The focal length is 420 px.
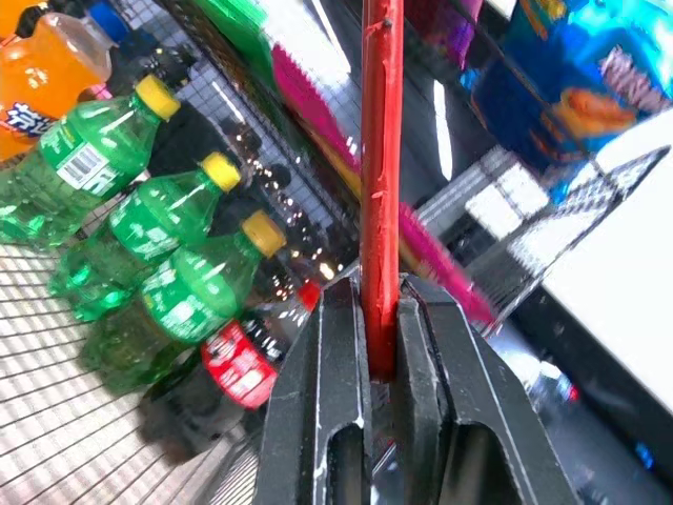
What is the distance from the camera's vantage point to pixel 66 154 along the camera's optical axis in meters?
0.27

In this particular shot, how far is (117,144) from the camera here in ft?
0.93

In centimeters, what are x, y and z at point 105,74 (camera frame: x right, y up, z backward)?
(-18.3, 14.6, -33.2)

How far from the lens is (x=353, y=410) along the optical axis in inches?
2.38

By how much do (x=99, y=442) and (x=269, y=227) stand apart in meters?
0.17

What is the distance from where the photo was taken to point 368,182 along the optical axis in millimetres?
79

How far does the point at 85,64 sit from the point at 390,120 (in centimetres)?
33.7

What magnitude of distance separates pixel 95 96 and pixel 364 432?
375mm

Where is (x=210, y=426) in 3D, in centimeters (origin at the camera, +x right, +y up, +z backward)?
(-8.1, -11.5, -27.5)

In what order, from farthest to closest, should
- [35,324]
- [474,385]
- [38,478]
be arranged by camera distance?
[35,324] → [38,478] → [474,385]

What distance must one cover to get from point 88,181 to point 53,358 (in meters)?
0.12

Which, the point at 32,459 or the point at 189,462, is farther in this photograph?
the point at 189,462

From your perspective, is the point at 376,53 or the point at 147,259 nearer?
the point at 376,53

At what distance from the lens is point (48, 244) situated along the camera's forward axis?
0.30m

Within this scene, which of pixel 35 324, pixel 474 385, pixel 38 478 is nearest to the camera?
pixel 474 385

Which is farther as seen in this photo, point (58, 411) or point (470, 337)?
point (58, 411)

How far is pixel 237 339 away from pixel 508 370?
0.751 ft

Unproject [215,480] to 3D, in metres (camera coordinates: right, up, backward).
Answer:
(-0.088, -0.171, -0.311)

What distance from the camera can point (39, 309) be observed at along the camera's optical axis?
0.28m

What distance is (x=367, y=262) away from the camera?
81 millimetres

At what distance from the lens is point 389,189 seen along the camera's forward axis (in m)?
0.08

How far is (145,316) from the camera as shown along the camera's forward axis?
267mm

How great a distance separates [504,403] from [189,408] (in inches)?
10.07
